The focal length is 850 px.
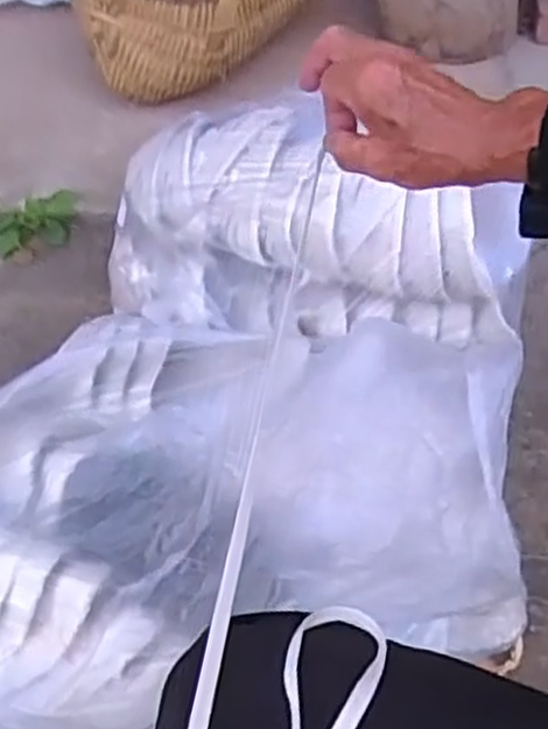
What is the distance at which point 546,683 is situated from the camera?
79.6 cm

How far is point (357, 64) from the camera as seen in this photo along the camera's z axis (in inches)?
20.15

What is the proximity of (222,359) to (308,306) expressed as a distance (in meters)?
0.129

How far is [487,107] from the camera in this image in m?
0.505

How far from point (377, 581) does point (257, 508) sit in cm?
11.4

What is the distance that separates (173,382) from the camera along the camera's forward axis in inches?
31.12

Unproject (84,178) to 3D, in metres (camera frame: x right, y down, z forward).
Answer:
(-0.291, -0.286, 1.315)

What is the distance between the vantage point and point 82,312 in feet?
3.822

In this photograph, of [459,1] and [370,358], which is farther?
[459,1]

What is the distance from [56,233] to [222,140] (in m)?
0.398

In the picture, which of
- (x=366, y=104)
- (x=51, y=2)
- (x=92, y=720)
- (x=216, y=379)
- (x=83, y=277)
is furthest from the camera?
(x=51, y=2)

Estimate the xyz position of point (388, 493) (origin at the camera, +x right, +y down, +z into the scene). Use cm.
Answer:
(9.2, 10.3, 68.1)

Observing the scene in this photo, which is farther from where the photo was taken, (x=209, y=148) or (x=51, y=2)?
(x=51, y=2)

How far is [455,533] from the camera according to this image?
681mm

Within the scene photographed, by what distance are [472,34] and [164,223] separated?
26.17 inches

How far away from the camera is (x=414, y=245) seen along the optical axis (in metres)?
0.842

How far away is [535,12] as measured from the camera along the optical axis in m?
1.415

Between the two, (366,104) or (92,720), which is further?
(92,720)

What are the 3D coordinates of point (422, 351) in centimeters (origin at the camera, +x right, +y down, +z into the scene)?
(12.1, -1.1, 69.5)

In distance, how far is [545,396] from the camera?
3.338 feet

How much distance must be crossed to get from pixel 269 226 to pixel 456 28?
2.073ft

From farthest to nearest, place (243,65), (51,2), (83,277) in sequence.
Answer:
(51,2) → (243,65) → (83,277)

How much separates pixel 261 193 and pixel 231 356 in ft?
0.555
